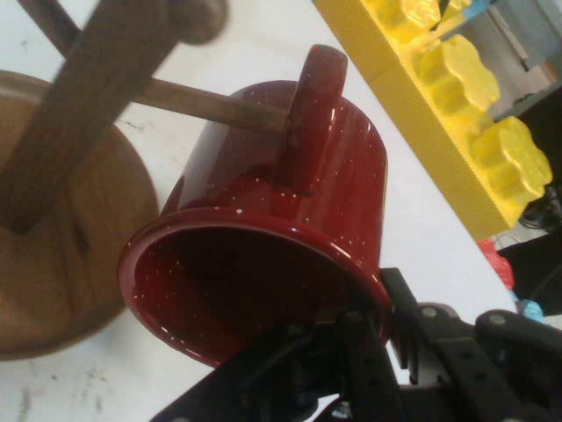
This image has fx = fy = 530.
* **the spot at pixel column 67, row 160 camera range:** 20 centimetres
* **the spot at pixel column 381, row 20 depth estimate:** 76 centimetres
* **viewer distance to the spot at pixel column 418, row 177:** 49 centimetres
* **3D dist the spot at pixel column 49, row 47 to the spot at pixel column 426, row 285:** 32 centimetres
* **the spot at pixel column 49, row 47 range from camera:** 31 centimetres
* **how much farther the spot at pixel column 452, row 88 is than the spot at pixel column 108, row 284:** 48 centimetres
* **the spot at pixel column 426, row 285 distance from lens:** 44 centimetres
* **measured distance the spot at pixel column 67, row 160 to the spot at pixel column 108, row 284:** 9 centimetres
